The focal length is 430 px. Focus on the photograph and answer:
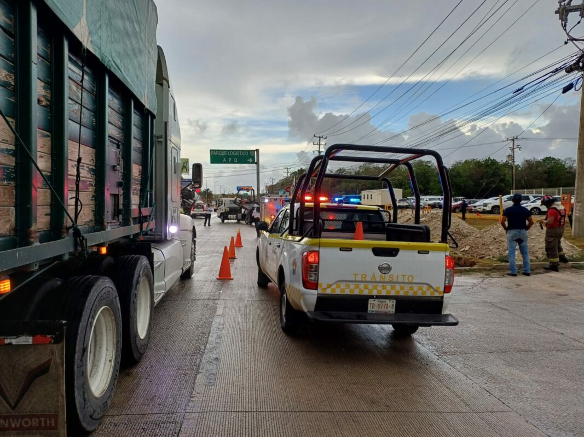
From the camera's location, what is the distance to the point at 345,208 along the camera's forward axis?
682cm

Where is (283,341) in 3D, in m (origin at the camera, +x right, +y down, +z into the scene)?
(-0.11, 1.51, 5.30)

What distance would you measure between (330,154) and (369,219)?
224 centimetres

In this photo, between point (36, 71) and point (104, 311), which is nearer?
point (36, 71)

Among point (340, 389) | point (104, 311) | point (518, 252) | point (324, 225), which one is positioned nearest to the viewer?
point (104, 311)

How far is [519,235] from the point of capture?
9938mm

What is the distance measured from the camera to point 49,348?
260 centimetres

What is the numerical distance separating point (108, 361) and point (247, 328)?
251 centimetres

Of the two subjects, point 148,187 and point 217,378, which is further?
point 148,187

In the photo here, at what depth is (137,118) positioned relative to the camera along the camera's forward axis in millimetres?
4887

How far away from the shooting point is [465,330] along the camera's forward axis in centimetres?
601

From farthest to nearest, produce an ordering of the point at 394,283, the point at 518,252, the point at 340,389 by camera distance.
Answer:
the point at 518,252 → the point at 394,283 → the point at 340,389

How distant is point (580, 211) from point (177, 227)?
55.3ft

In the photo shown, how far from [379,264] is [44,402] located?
326 cm

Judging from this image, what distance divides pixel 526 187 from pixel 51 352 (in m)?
88.6

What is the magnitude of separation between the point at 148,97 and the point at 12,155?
292cm

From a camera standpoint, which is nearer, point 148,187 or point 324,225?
point 148,187

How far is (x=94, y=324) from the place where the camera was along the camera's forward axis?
127 inches

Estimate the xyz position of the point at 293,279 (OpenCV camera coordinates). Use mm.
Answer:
(19, 713, 4988)

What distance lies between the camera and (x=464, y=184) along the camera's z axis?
79.9 meters

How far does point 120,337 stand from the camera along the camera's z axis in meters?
3.62

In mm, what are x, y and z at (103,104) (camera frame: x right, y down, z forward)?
(-1525, -924, 3490)

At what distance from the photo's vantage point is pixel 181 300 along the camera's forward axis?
7.31 meters
